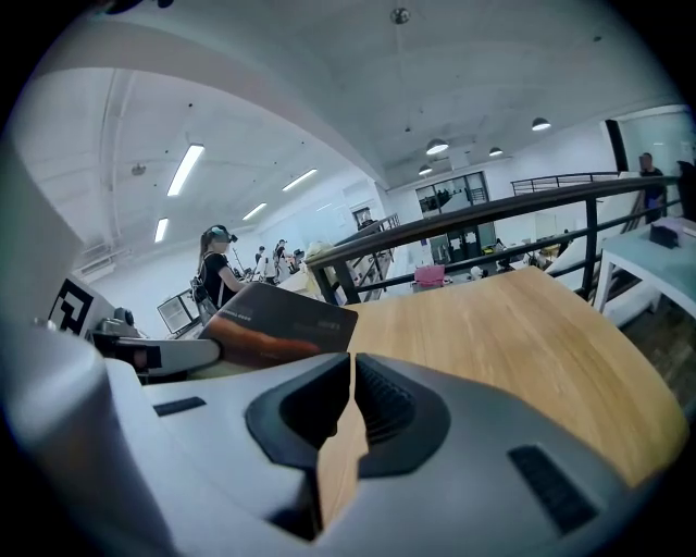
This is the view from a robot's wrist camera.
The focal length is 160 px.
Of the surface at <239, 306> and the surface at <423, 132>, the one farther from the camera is the surface at <423, 132>.
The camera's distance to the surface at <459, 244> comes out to 20.1 feet.
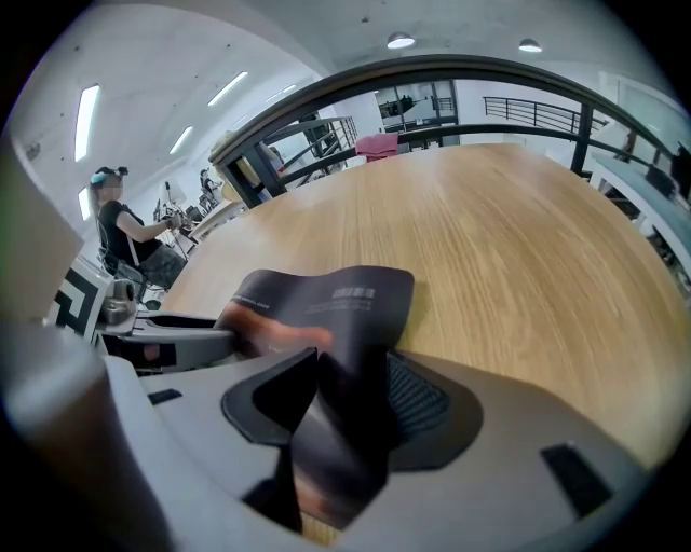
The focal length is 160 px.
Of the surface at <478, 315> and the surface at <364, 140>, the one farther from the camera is the surface at <364, 140>.
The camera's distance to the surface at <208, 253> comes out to 1.3 feet.
